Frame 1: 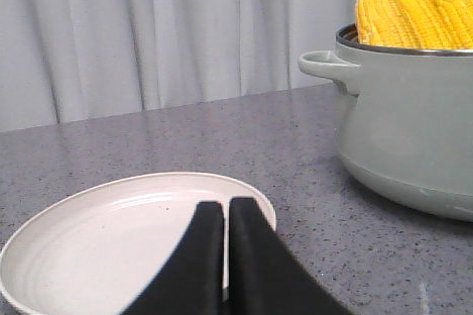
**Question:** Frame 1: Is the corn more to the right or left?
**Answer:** right

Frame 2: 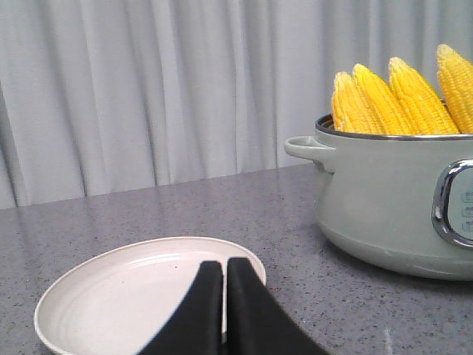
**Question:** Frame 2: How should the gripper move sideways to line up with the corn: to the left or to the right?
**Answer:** right

